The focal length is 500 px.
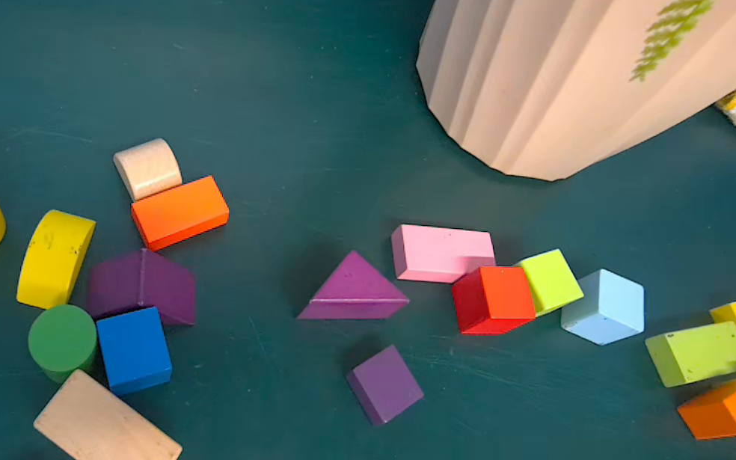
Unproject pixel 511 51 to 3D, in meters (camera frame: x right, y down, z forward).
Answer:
(0.073, -0.090, 0.307)

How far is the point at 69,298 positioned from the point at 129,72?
144 millimetres

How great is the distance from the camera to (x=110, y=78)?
0.292 m

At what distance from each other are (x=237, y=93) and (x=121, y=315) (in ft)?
0.549

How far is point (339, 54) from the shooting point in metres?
0.374

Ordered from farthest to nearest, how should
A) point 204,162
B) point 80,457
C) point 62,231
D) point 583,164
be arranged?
point 583,164
point 204,162
point 62,231
point 80,457

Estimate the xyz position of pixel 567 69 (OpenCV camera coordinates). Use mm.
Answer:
(97, -76, 296)

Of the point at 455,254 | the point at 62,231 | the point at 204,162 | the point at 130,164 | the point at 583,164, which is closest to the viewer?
the point at 62,231

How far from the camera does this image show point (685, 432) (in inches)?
14.00

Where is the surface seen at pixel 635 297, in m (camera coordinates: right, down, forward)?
(0.151, 0.039, 0.342)

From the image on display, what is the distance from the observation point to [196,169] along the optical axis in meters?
0.291

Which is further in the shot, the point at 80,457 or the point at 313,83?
the point at 313,83

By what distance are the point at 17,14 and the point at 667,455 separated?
47.3 cm

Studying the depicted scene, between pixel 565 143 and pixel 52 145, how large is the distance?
12.07 inches

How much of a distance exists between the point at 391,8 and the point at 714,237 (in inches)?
11.27

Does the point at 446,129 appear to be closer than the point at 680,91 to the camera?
No

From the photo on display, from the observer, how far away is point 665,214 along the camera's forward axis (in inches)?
17.00

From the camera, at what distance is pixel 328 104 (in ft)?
1.154

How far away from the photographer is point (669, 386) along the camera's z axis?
0.359 metres

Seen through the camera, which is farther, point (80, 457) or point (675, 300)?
point (675, 300)

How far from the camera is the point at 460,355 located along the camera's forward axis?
313 millimetres

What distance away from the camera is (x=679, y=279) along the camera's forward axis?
409mm

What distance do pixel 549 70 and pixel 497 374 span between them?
0.160m
